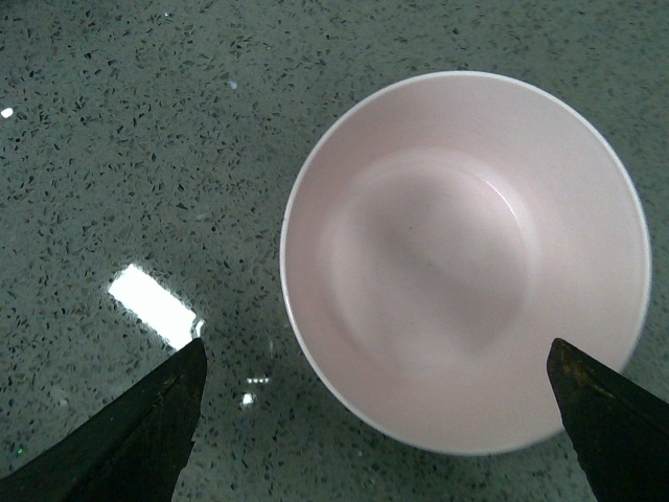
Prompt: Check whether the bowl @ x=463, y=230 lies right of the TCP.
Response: yes

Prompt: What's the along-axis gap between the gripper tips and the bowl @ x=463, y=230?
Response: Around 3.2in to go.

